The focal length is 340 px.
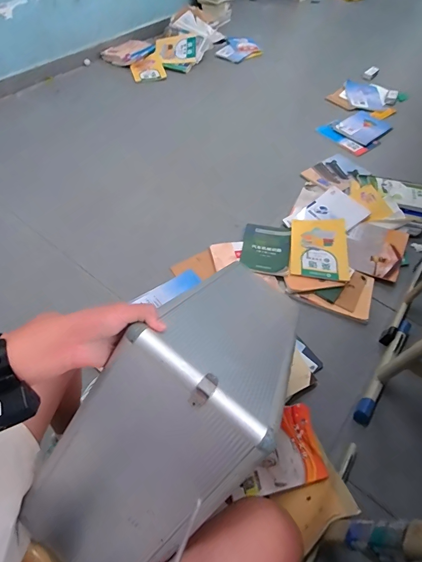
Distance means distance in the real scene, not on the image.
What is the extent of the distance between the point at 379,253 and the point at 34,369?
1170mm

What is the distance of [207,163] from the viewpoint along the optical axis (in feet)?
5.936

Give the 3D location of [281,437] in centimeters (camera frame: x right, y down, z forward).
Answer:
(17.1, 38.3, 84.9)

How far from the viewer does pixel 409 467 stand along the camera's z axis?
78.7 cm

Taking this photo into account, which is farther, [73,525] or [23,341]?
[73,525]

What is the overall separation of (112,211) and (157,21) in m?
1.413

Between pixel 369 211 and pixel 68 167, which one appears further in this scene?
pixel 68 167

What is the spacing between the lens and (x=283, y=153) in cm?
170.5

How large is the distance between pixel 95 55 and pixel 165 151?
2.625 feet

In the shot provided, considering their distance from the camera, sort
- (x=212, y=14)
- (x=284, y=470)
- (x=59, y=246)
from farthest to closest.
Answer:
1. (x=212, y=14)
2. (x=59, y=246)
3. (x=284, y=470)

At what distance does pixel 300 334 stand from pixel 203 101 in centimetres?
146.4

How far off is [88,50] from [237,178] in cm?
121.3

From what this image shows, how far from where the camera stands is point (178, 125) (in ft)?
6.101

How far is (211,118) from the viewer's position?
6.097 ft

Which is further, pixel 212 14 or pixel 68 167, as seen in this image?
pixel 212 14

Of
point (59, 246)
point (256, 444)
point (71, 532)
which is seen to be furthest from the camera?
point (59, 246)

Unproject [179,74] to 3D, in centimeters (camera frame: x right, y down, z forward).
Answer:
(-18.9, -122.3, 193.5)

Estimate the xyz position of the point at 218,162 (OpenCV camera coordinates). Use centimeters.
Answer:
(3.9, -64.5, 180.0)

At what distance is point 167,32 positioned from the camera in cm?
200.5

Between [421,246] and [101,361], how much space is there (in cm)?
130.5

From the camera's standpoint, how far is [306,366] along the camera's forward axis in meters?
1.007

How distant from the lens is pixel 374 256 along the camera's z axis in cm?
120.0

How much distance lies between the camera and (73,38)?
72.11 inches
